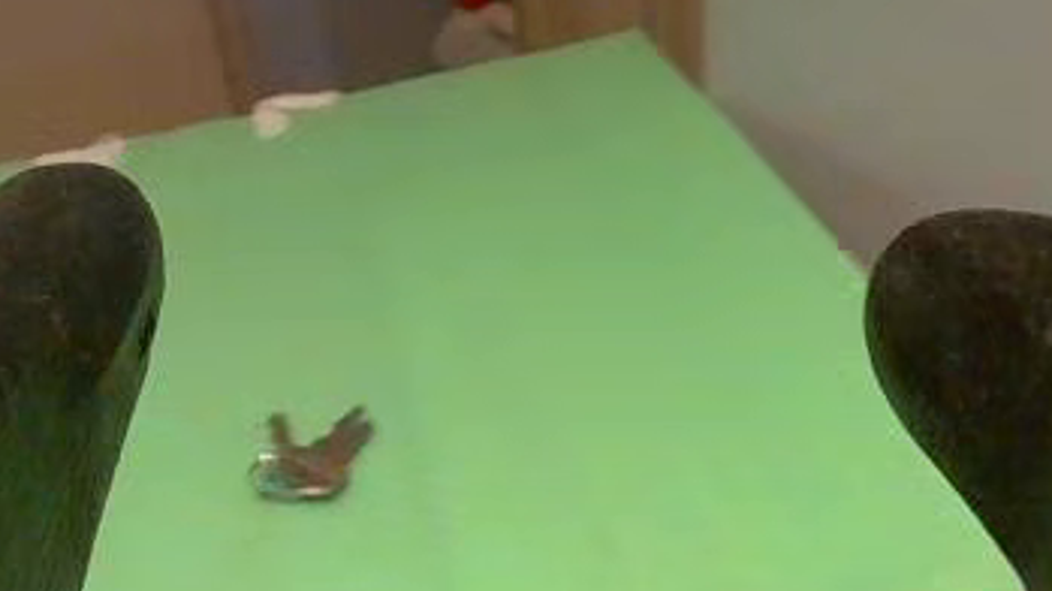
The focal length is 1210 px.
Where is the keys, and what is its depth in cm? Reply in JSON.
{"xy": [302, 459], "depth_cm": 42.5}
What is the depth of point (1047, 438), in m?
0.080
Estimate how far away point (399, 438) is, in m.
0.430
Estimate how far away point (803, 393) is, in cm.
42.3
